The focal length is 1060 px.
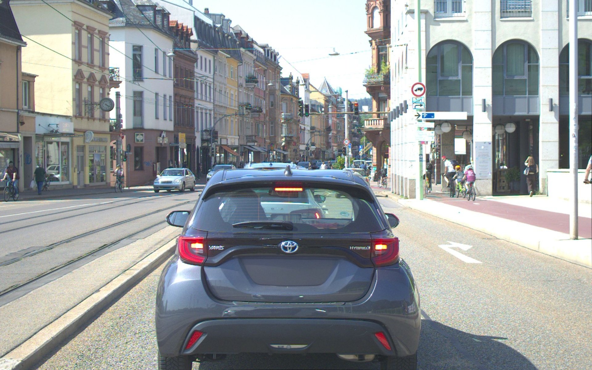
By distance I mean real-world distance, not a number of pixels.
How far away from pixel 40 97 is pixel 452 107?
86.1ft

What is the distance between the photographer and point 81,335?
931 centimetres

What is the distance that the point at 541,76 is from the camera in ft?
150

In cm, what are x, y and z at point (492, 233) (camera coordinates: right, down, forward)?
(450, 118, 2397)

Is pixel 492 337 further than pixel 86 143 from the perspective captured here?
No

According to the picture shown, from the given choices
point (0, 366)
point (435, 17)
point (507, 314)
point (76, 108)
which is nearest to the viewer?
point (0, 366)

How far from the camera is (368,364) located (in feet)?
21.8

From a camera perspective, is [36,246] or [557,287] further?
[36,246]

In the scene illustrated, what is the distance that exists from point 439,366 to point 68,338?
10.2 ft

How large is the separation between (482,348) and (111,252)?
9.84m

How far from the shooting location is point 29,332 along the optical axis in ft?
29.6

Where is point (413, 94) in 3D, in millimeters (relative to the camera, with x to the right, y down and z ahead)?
(5781, -4179, 51384)

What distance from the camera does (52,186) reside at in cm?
5644

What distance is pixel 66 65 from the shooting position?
221 ft

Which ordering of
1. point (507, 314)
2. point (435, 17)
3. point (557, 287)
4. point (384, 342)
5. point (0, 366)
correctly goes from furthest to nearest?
point (435, 17), point (557, 287), point (507, 314), point (0, 366), point (384, 342)

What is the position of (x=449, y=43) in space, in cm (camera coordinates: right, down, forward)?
(672, -592, 4579)

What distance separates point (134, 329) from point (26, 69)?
1997 inches

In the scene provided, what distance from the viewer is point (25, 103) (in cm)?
5813

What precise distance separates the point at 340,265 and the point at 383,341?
1.96 feet

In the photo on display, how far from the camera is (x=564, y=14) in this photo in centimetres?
4521

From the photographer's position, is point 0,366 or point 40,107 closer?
point 0,366

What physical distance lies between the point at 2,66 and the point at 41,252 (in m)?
39.3

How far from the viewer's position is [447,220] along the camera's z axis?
97.2 ft
